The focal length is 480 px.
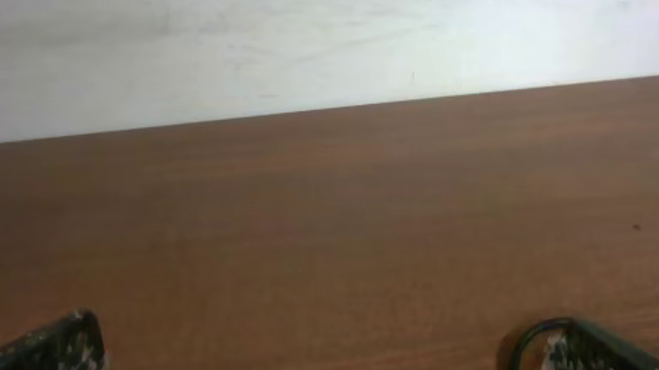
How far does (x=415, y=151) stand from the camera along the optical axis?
0.51 meters

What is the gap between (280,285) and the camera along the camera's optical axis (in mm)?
352

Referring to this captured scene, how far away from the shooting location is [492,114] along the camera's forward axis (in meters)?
0.56

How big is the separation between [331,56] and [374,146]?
0.477ft

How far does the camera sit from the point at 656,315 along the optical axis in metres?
0.30

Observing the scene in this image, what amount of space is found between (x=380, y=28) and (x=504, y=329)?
39.8 cm

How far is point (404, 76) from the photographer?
608mm

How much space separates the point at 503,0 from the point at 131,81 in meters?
0.47

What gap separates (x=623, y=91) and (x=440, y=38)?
24.2 cm

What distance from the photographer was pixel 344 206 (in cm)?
43.0

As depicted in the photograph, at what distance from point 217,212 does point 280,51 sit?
24.4cm

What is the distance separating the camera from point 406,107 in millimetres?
605

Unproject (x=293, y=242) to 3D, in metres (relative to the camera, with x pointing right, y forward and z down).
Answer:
(-0.029, 0.394, 0.047)

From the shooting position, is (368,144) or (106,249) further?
(368,144)

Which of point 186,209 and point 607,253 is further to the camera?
point 186,209

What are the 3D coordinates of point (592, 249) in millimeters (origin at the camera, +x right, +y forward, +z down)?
(198, 354, 49)

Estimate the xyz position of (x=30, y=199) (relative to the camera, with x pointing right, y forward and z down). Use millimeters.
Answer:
(-307, 491, 15)

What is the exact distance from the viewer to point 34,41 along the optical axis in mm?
567

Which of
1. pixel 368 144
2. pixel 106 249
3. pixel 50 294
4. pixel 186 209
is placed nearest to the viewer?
pixel 50 294

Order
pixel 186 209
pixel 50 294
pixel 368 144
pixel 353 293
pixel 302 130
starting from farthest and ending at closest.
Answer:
pixel 302 130, pixel 368 144, pixel 186 209, pixel 50 294, pixel 353 293

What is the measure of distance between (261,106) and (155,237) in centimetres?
26.1

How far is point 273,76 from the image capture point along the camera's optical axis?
1.972 feet
